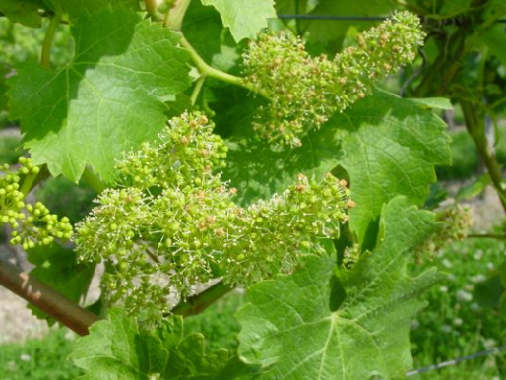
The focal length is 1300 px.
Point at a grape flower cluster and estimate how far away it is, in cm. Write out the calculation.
Location: (197, 221)
Endpoints: (75, 237), (350, 204)
Span in pixels = √((350 - 75)² + (237 - 204)²) = 277 px
Physical span ≈ 12.3 cm
Distance from the camera = focal length × physical span / span in pixels = 1300 × 12.3 / 277 = 57.7 cm
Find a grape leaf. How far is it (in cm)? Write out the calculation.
Location: (361, 151)
Endpoints: (225, 176), (450, 141)
Span in pixels = √((450 - 225)² + (176 - 141)²) = 228 px
Physical span ≈ 11.8 cm
Distance from the camera = focal length × physical span / span in pixels = 1300 × 11.8 / 228 = 67.3 cm
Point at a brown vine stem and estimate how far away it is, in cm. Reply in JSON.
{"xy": [38, 294], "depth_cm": 64.8}
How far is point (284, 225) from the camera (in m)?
0.564
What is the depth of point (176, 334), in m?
0.622
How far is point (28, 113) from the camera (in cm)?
62.1
